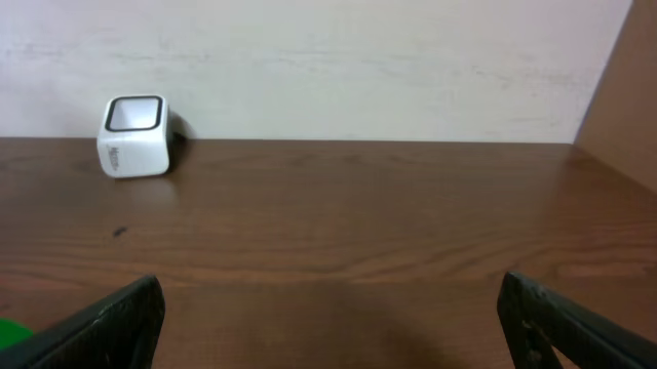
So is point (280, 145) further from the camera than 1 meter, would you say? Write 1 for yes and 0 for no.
0

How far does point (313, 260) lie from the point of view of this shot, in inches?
About 13.5 inches.

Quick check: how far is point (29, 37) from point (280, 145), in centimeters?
About 41.5 centimeters.

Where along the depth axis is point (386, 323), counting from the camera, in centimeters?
About 28.1 centimeters.

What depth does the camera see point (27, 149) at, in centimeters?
About 53.8 centimeters.

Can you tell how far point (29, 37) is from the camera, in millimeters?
About 506 millimeters.

